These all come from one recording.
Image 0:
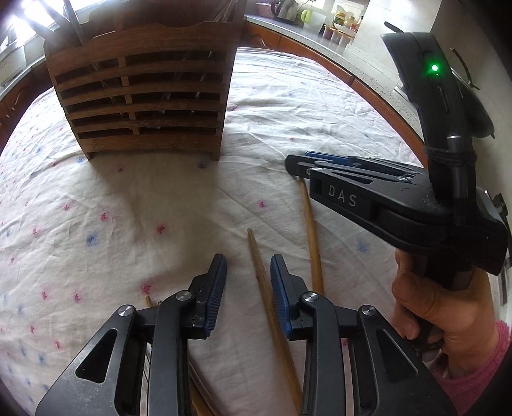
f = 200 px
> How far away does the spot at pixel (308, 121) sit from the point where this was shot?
Somewhere near 0.231 metres.
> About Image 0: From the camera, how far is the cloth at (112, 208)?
Around 0.128 metres.
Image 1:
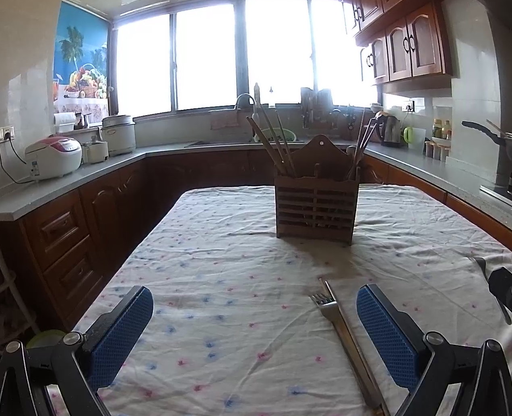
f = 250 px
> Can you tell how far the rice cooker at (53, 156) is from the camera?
It's about 0.905 metres away.
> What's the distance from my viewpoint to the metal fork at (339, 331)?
I'd estimate 0.235 metres.
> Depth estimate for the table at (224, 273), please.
The table at (224, 273) sits about 0.355 metres away.
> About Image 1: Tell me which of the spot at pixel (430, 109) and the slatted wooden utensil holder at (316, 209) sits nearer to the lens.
That's the slatted wooden utensil holder at (316, 209).
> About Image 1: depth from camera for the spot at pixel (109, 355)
The spot at pixel (109, 355) sits about 0.063 metres away.
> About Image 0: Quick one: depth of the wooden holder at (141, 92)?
Looks like 0.110 metres.
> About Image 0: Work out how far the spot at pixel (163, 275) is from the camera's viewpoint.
Maybe 0.114 metres.
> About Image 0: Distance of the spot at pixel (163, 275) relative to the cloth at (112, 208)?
Close to 0.068 metres.
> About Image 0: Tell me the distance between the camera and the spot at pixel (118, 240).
Depth: 0.118 metres.
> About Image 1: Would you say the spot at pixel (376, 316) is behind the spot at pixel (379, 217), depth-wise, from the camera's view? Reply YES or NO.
NO
